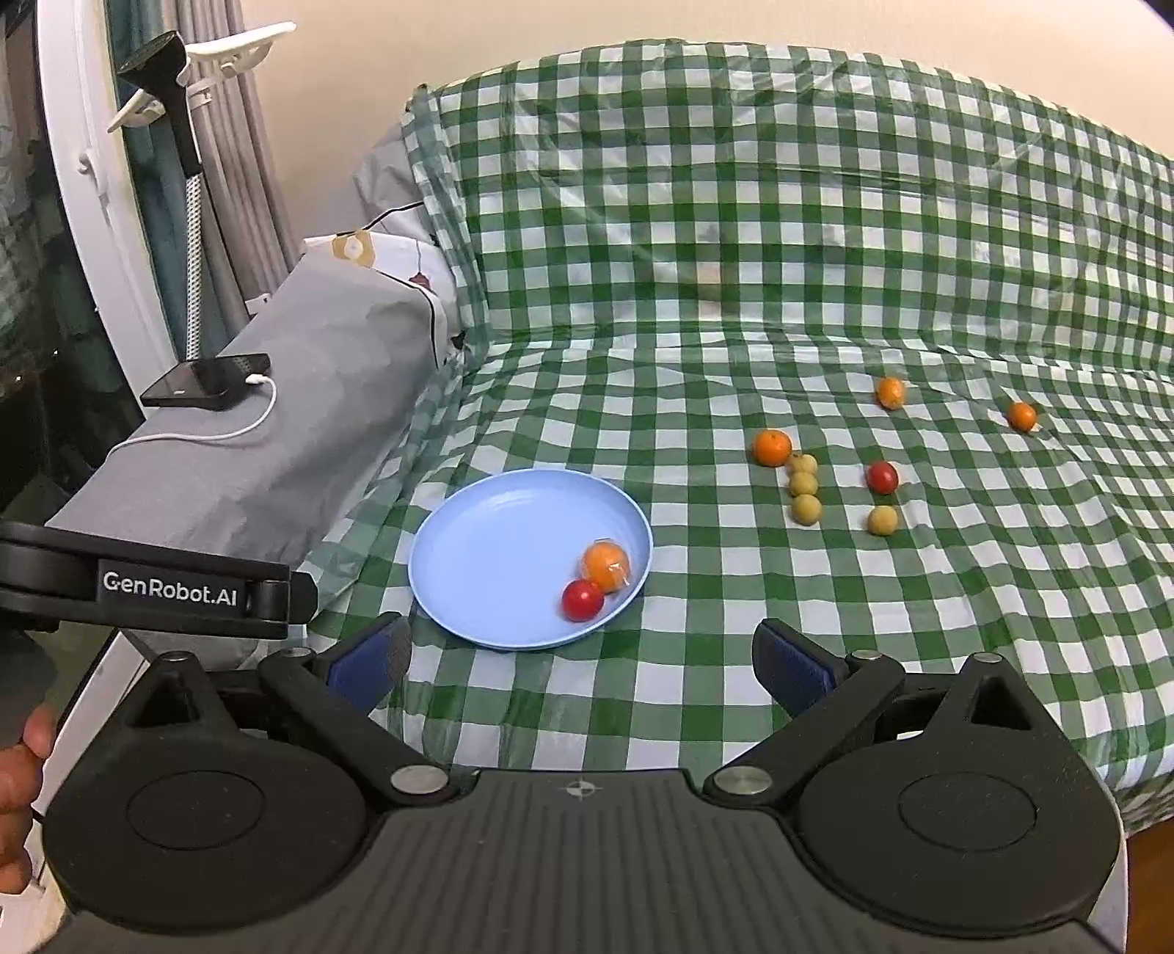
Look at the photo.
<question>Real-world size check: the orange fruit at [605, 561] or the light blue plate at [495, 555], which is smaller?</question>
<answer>orange fruit</answer>
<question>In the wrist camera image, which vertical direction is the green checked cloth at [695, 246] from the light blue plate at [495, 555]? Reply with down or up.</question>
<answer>up</answer>
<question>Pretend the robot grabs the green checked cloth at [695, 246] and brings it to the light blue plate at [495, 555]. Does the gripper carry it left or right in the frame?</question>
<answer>left</answer>
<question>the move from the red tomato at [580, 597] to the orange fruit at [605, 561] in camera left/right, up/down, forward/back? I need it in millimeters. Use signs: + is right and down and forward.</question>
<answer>+19, -25, +15</answer>
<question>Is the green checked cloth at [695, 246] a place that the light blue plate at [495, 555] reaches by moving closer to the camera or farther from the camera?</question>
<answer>farther</answer>
